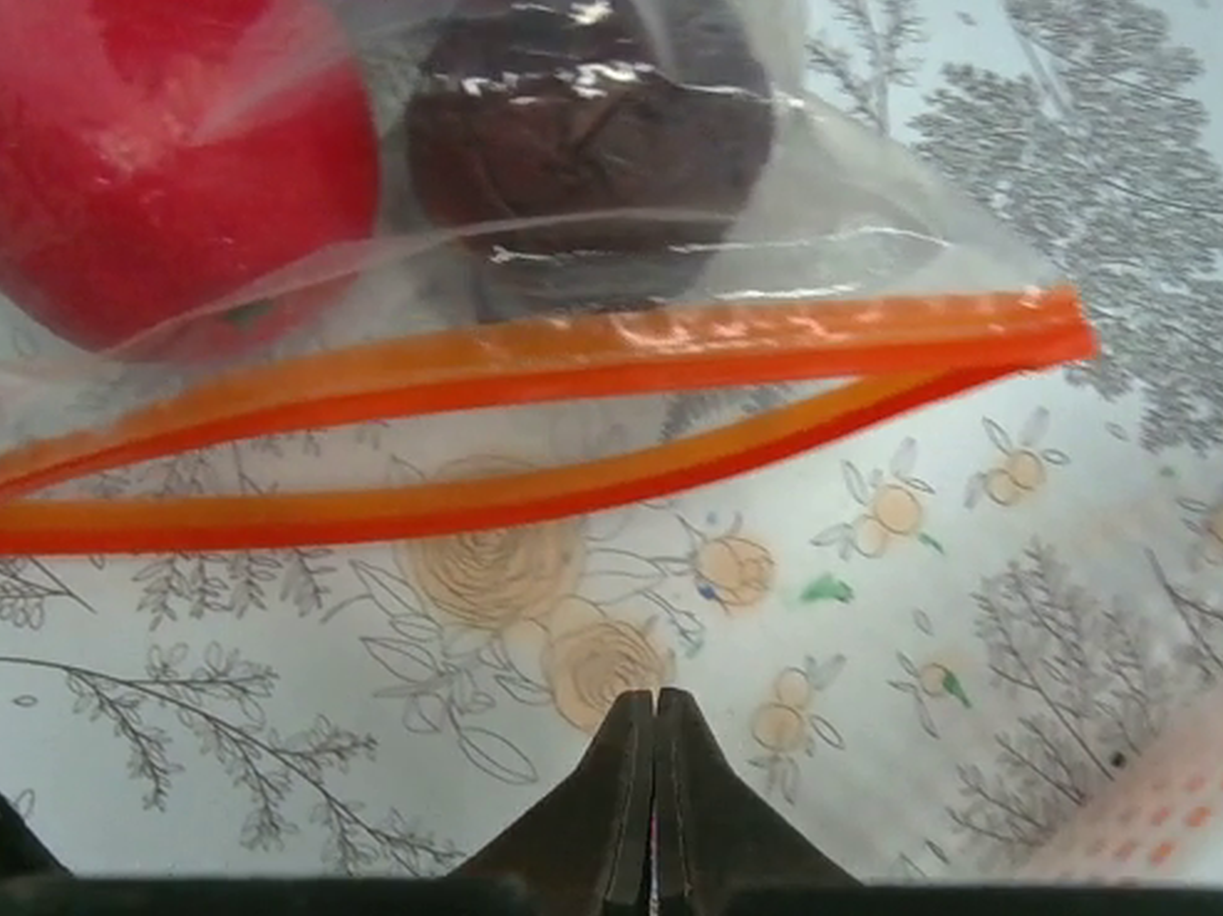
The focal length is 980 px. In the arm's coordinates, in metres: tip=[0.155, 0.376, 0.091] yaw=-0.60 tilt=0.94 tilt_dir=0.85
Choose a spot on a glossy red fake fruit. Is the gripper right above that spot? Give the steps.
Glossy red fake fruit: pixel (132, 150)
Where the gripper would land: (603, 691)
Error right in the image: about -0.079 m
Error up in the image: about 0.084 m
Image right, in the arm's axes = (cos(yaw), sin(yaw)) = (cos(-0.60), sin(-0.60)) = (0.825, -0.565)
Image up, in the arm's axes = (-sin(yaw), cos(yaw)) = (0.565, 0.825)
Move = error right * image right + error up * image up = -0.079 * (0.825, -0.565) + 0.084 * (0.565, 0.825) = (-0.018, 0.114) m
Target = tip + move = (0.155, 0.376) + (-0.018, 0.114) = (0.137, 0.490) m
Length of the move = sqrt((-0.018)^2 + 0.114^2) = 0.115 m
Lined up (within 0.02 m)? 0.115 >= 0.02, so no
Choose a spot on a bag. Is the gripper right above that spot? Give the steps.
Bag: pixel (547, 237)
Where the gripper would land: (603, 691)
Error right in the image: about -0.017 m
Error up in the image: about 0.084 m
Image right, in the arm's axes = (cos(yaw), sin(yaw)) = (cos(-0.60), sin(-0.60)) = (0.825, -0.565)
Image up, in the arm's axes = (-sin(yaw), cos(yaw)) = (0.565, 0.825)
Move = error right * image right + error up * image up = -0.017 * (0.825, -0.565) + 0.084 * (0.565, 0.825) = (0.033, 0.079) m
Target = tip + move = (0.155, 0.376) + (0.033, 0.079) = (0.188, 0.455) m
Length of the move = sqrt(0.033^2 + 0.079^2) = 0.086 m
Lined up (within 0.02 m)? 0.086 >= 0.02, so no
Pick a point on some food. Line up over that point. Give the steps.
Food: pixel (591, 117)
Where the gripper would land: (603, 691)
Error right in the image: about -0.010 m
Error up in the image: about 0.098 m
Image right, in the arm's axes = (cos(yaw), sin(yaw)) = (cos(-0.60), sin(-0.60)) = (0.825, -0.565)
Image up, in the arm's axes = (-sin(yaw), cos(yaw)) = (0.565, 0.825)
Move = error right * image right + error up * image up = -0.010 * (0.825, -0.565) + 0.098 * (0.565, 0.825) = (0.047, 0.087) m
Target = tip + move = (0.155, 0.376) + (0.047, 0.087) = (0.202, 0.463) m
Length of the move = sqrt(0.047^2 + 0.087^2) = 0.099 m
Lined up before moving (within 0.02 m)? 0.099 >= 0.02, so no
